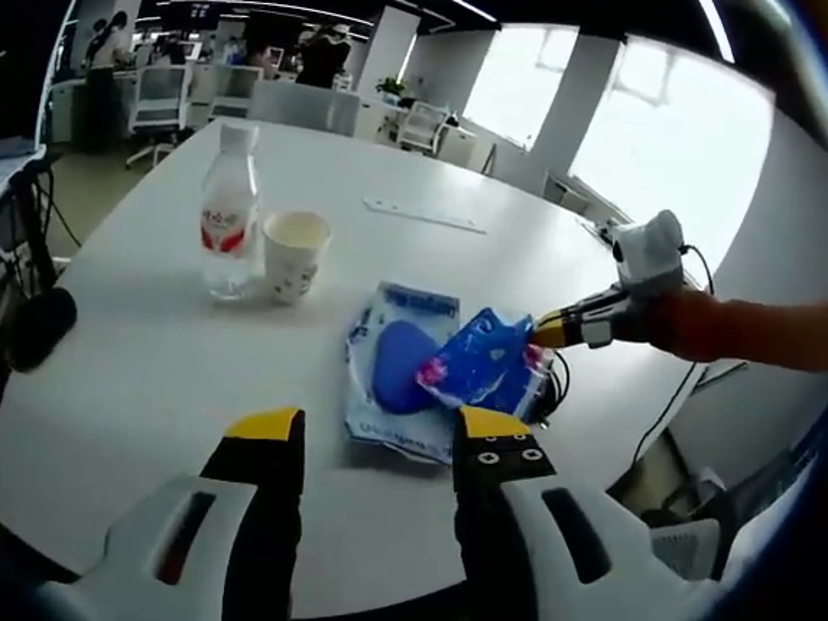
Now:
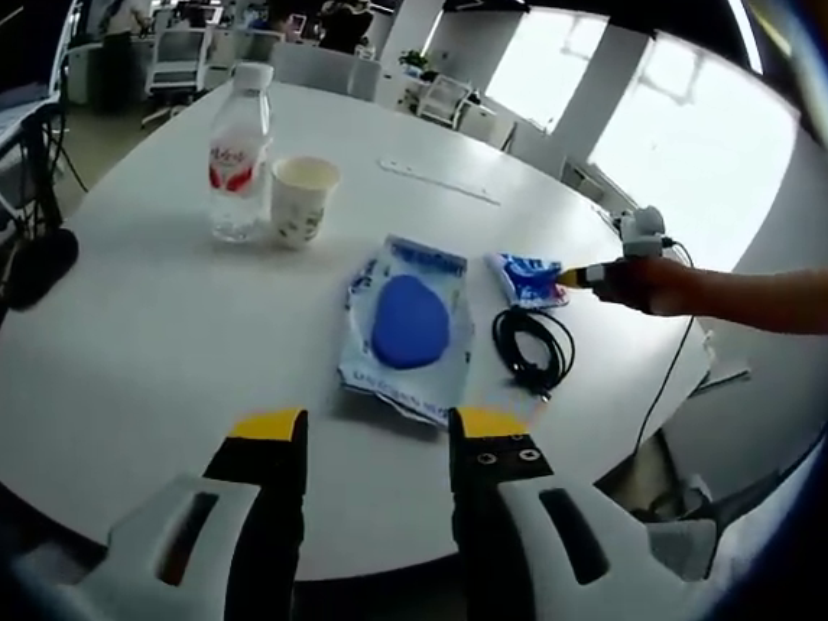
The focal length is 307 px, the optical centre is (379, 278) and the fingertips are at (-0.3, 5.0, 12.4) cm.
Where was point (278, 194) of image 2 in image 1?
[270, 251]
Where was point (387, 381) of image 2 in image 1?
[392, 429]
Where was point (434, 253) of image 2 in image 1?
[426, 296]
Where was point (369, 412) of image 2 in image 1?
[375, 460]
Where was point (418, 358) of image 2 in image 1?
[419, 401]
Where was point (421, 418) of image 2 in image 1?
[426, 459]
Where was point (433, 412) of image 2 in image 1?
[439, 452]
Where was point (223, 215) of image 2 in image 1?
[218, 275]
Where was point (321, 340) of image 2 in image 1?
[324, 393]
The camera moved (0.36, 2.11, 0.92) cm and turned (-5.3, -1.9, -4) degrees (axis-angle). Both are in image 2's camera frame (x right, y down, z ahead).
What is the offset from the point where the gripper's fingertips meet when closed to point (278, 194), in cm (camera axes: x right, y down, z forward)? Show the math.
Same point in image 1: (270, 251)
Lens distortion: too large to triangulate
Estimated depth ≈ 26.0 cm
Right of the camera ≈ -9.1 cm
Down from the camera ≈ -7.6 cm
Offset = (right, down, depth) - fingertips = (-9.1, -7.6, 26.0) - (-0.3, 5.0, 12.4) = (-8.8, -12.6, 13.6) cm
Would the fingertips close on that exact spot? no
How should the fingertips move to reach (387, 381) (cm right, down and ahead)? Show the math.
Same point in image 1: (392, 429)
Lens distortion: too large to triangulate
Estimated depth ≈ 22.3 cm
Right of the camera ≈ 0.7 cm
Down from the camera ≈ 7.9 cm
Offset = (right, down, depth) - fingertips = (0.7, 7.9, 22.3) - (-0.3, 5.0, 12.4) = (1.0, 2.9, 9.9) cm
Would the fingertips close on that exact spot? no
